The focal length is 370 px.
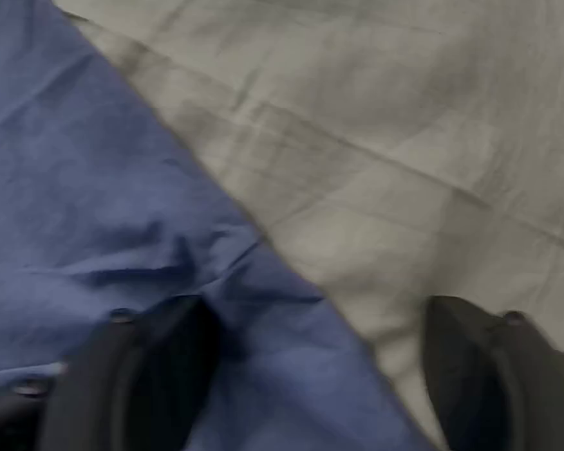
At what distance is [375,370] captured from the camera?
10.0 centimetres

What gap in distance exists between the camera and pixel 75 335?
10.6 centimetres

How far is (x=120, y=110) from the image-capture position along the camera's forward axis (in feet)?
0.37

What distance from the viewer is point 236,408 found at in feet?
0.34

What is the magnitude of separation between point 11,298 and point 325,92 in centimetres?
13.1

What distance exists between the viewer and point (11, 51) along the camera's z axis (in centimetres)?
11.9

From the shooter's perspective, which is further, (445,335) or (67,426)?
(445,335)

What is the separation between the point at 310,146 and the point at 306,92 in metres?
0.02

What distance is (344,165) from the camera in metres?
0.11

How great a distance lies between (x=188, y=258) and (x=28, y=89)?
0.310 feet

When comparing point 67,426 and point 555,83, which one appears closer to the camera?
point 67,426

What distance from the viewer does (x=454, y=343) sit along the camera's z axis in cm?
8.9

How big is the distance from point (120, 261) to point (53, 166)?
0.04 m

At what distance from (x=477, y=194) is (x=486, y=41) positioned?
0.194 feet

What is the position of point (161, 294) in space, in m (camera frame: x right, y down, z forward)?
(-0.036, 0.022, 0.107)

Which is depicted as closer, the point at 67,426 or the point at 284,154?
the point at 67,426

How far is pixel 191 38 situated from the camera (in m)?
0.11

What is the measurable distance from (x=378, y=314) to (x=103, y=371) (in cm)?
7.3

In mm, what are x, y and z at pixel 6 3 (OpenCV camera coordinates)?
(-139, -97, 122)

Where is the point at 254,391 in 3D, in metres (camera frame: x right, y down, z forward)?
(-0.009, 0.050, 0.104)

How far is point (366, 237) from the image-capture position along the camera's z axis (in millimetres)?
105
